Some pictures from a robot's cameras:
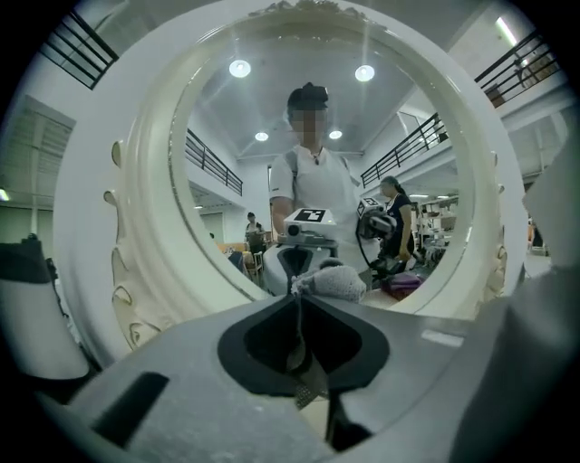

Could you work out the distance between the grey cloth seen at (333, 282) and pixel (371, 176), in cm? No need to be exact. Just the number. 662
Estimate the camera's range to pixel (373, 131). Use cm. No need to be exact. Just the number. 420
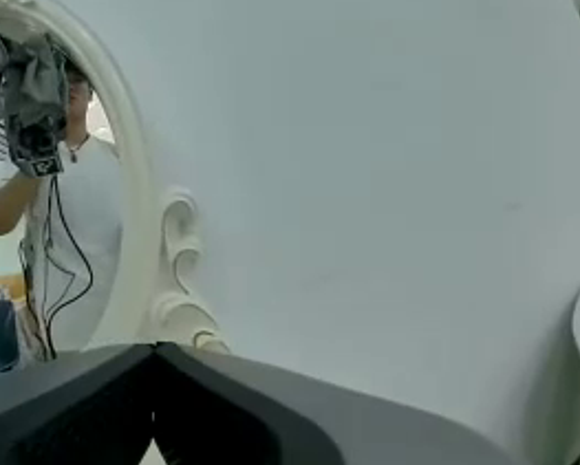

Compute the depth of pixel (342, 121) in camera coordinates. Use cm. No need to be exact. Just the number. 50
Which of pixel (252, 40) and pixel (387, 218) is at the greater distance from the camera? pixel (387, 218)
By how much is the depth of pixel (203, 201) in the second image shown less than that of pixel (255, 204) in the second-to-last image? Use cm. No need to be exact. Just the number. 557
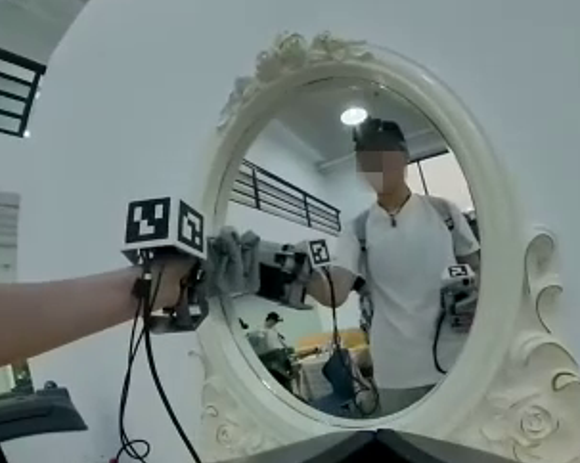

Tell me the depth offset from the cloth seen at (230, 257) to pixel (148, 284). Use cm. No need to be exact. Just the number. -18
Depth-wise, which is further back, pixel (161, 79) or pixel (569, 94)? pixel (161, 79)
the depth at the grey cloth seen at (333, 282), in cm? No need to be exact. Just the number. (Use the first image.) 11
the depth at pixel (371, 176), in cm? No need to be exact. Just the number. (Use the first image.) 530
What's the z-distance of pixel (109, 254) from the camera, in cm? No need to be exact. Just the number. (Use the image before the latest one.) 40
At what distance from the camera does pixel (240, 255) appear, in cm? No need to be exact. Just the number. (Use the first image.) 202
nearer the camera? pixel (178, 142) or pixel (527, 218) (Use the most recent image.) pixel (527, 218)
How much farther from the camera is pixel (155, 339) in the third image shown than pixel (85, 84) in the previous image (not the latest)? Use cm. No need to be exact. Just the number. 24
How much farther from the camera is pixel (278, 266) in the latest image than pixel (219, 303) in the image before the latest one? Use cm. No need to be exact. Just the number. 8
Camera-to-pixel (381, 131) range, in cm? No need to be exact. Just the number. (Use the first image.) 414
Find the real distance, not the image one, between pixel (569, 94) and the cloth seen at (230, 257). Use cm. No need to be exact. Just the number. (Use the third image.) 56
